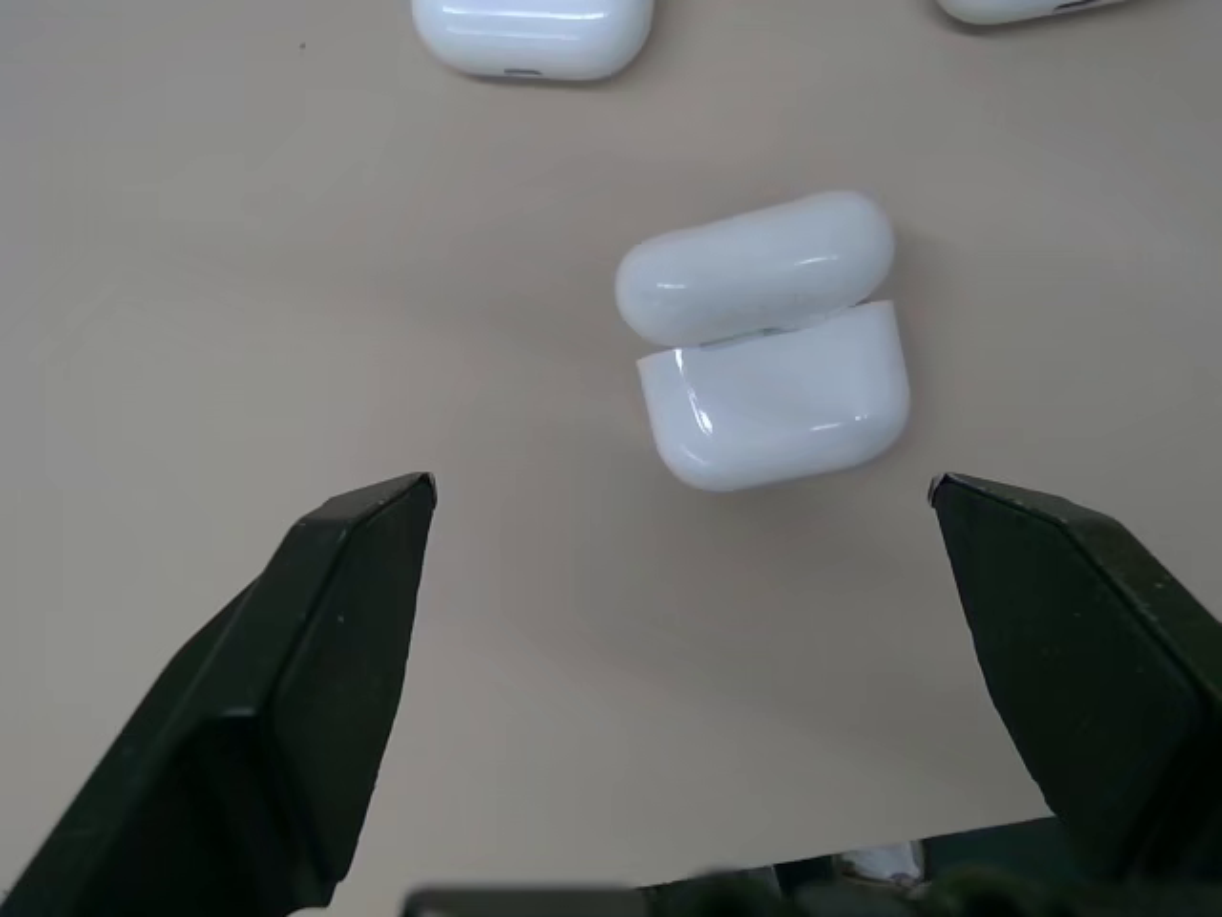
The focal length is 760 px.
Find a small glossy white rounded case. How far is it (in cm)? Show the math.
Pixel: (527, 39)
Edges: (422, 40), (646, 40)
Span in the image = 646 − 422 = 224 px
Real span ≈ 4.6 cm
Distance = focal length × real span / span in the image = 760 × 4.6 / 224 = 15.6 cm
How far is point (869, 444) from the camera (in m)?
0.138
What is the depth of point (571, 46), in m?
0.148
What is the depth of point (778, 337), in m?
0.138
